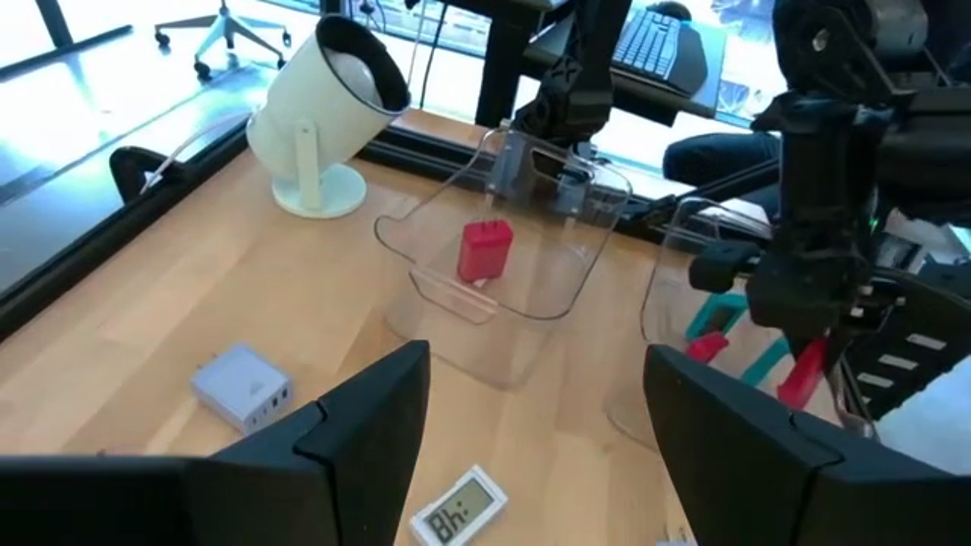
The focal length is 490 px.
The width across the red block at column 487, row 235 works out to 1.8 in.
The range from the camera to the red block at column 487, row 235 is 18.9 in.
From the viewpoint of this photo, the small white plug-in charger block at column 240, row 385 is 13.9 in away.
